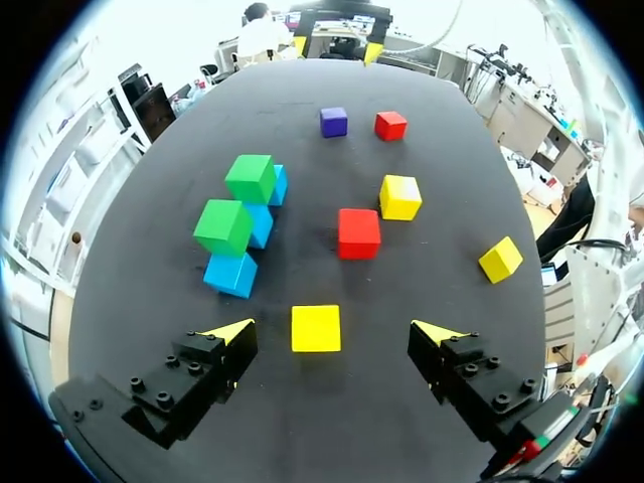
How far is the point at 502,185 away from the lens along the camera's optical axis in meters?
0.234

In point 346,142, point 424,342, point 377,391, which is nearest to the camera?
point 424,342

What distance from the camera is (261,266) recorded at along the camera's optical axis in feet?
0.589

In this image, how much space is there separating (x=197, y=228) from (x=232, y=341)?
0.279ft

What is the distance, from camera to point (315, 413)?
0.126 m

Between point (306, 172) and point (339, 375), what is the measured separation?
0.205 meters

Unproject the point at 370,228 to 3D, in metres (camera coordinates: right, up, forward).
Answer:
(0.030, 0.014, 0.161)

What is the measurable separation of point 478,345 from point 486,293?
14.4 centimetres

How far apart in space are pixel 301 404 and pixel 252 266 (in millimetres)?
118

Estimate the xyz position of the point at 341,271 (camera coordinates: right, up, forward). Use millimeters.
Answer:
(9, -21, 178)

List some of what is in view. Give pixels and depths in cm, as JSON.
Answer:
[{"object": "yellow cube", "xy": [317, 328], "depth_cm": 13.0}]

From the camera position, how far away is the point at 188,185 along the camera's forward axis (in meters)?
0.225

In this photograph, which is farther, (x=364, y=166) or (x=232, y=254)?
(x=364, y=166)

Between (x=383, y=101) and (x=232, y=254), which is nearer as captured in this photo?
(x=232, y=254)

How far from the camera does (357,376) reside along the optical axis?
0.140m

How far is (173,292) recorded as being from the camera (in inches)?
6.51

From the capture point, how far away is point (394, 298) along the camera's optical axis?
168 millimetres

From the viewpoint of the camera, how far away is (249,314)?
161 millimetres
